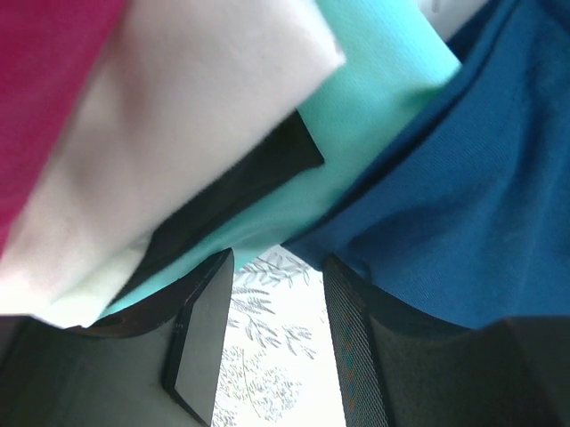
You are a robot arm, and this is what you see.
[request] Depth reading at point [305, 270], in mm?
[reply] 169
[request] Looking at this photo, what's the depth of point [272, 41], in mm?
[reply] 81
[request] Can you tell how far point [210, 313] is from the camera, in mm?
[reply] 106
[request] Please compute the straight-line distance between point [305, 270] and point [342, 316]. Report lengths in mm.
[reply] 70
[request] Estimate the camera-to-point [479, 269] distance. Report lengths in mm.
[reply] 143
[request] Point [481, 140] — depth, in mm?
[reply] 109
